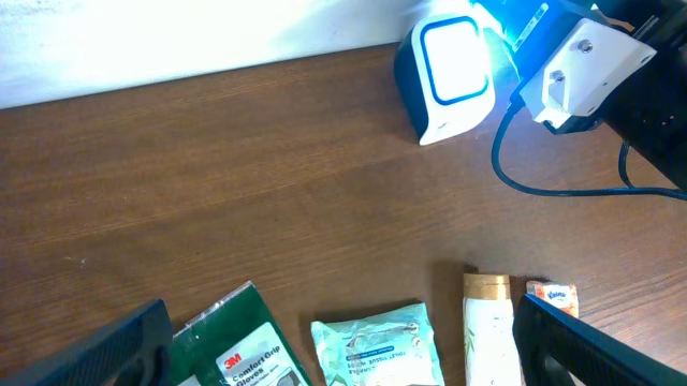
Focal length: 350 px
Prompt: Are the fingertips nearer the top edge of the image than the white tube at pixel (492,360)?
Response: yes

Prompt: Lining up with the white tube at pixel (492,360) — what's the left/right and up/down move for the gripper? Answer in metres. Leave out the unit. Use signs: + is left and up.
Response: (-0.151, -0.238)

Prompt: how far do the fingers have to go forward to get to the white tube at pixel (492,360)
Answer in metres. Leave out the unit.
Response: 0.173

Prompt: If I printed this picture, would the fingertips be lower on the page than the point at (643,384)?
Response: no

